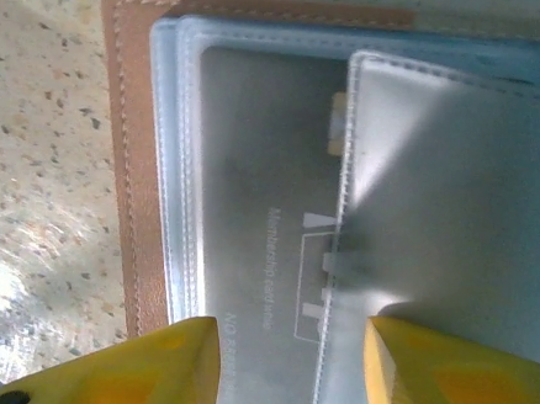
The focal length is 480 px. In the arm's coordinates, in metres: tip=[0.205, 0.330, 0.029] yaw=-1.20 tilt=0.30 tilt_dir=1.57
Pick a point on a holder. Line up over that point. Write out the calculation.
Holder: at (132, 170)
Where the gripper would land: (298, 324)
Offset right in the image ≈ -0.042 m
Offset up in the image ≈ 0.025 m
Image right, in the arm's axes = (cos(yaw), sin(yaw)) = (cos(-1.20), sin(-1.20)) = (0.362, -0.932)
Image up, in the arm's axes = (-sin(yaw), cos(yaw)) = (0.932, 0.362)
Move = offset right · image right + offset up · image up = -0.042 · (0.362, -0.932) + 0.025 · (0.932, 0.362) = (0.008, 0.048) m
Target = tip + move = (0.205, 0.330) + (0.008, 0.048) = (0.213, 0.378) m
Length of the move = √(0.008² + 0.048²) = 0.049 m
Lined up to begin with (within 0.02 m)? 0.049 ≥ 0.02, so no
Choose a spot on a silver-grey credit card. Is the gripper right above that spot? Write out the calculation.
Silver-grey credit card: at (258, 219)
Where the gripper would land: (298, 324)
Offset right in the image ≈ -0.007 m
Offset up in the image ≈ 0.022 m
Image right, in the arm's axes = (cos(yaw), sin(yaw)) = (cos(-1.20), sin(-1.20)) = (0.362, -0.932)
Image up, in the arm's axes = (-sin(yaw), cos(yaw)) = (0.932, 0.362)
Move = offset right · image right + offset up · image up = -0.007 · (0.362, -0.932) + 0.022 · (0.932, 0.362) = (0.018, 0.014) m
Target = tip + move = (0.205, 0.330) + (0.018, 0.014) = (0.223, 0.344) m
Length of the move = √(0.018² + 0.014²) = 0.023 m
Lined up (within 0.02 m)? 0.023 ≥ 0.02, so no
